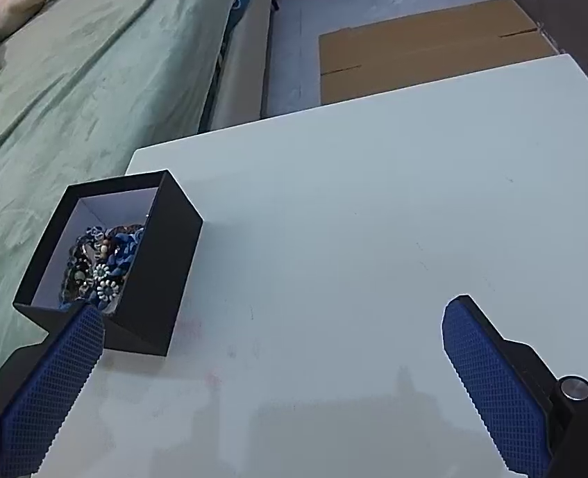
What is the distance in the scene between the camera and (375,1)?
4.398 ft

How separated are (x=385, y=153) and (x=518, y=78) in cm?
13.9

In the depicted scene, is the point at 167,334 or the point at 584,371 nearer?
the point at 584,371

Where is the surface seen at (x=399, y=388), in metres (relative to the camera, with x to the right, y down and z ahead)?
(0.056, 0.081, 0.215)

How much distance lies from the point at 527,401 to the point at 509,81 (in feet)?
1.045

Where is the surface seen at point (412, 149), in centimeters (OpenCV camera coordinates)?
(9.0, -6.6, 30.7)

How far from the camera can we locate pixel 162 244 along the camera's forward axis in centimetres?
27.5

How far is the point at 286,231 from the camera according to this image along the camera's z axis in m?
0.302

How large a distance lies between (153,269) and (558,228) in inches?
10.12

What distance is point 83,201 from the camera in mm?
325

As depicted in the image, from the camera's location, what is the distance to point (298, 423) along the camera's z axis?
0.722 feet

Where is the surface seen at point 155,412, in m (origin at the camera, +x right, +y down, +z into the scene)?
(-0.085, 0.113, 0.247)

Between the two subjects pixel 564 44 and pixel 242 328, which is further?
pixel 564 44

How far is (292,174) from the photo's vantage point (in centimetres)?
33.2

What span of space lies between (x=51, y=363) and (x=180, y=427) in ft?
0.590

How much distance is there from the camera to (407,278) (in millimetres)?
251

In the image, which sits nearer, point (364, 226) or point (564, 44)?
point (364, 226)

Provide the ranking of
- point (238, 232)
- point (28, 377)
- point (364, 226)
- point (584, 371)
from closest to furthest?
1. point (28, 377)
2. point (584, 371)
3. point (364, 226)
4. point (238, 232)

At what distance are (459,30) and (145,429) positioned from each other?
1271mm

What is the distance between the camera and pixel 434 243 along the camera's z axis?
0.844ft

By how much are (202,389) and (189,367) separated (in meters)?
0.018

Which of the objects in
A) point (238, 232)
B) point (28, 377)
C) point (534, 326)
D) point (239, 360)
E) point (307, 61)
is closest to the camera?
point (28, 377)

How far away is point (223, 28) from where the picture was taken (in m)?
0.802
